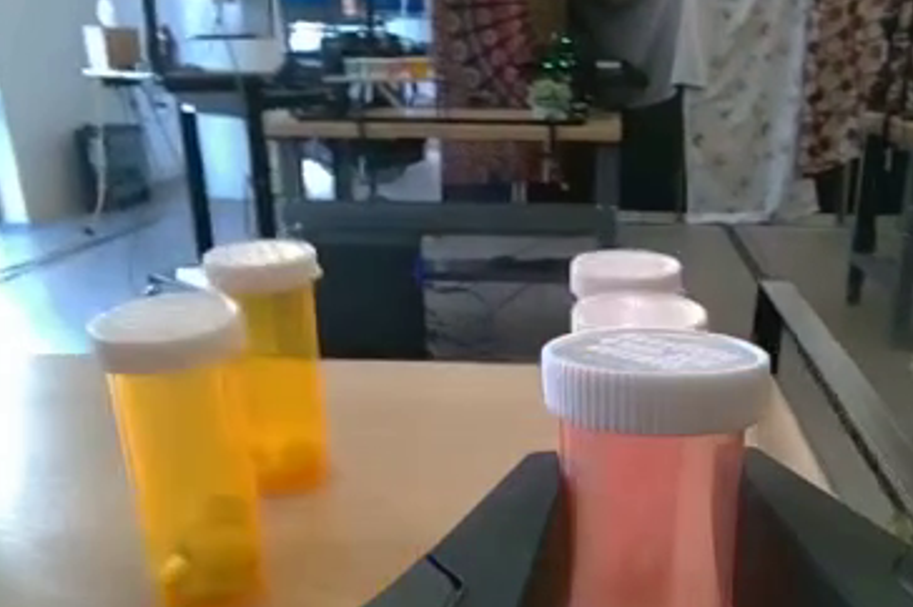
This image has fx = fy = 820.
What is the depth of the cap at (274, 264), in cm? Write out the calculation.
Physical size ≈ 2.6 cm
Edges: (207, 271), (317, 261)
Apparent size = √((317 - 207)² + (271 - 261)²) = 110 px
Distance from the camera = focal length × physical size / apparent size = 820 × 2.6 / 110 = 19.4 cm
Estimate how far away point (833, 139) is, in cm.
461.2
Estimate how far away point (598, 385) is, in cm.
8.8
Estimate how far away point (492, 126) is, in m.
2.825
